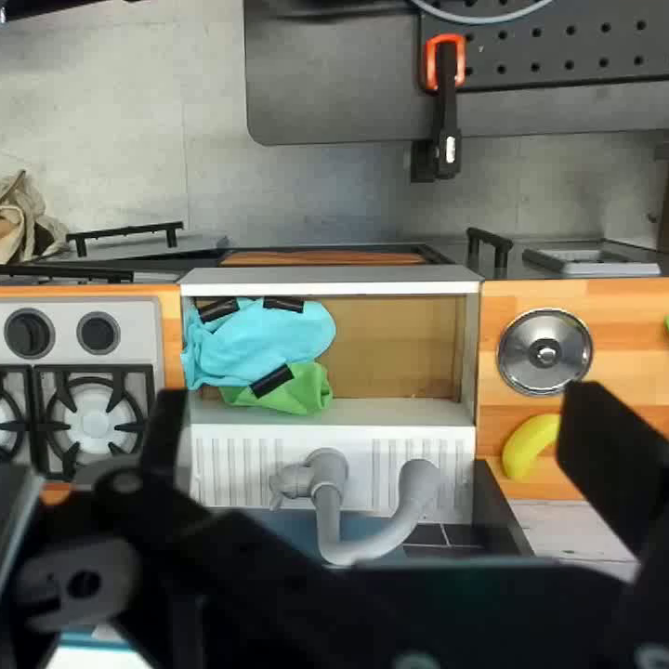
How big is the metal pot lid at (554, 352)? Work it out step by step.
Real size ≈ 9.7 cm
Edges: (497, 352), (592, 352)
Size in the image = 592 − 497 = 95 px
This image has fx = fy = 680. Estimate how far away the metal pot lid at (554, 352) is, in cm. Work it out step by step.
Depth = focal length × real size / size in the image = 680 × 9.7 / 95 = 69.4 cm
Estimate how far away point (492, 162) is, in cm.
130.3
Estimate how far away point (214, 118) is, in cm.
135.1
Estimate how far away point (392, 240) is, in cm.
135.7
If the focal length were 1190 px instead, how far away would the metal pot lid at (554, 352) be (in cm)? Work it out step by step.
Depth = focal length × real size / size in the image = 1190 × 9.7 / 95 = 121.5 cm
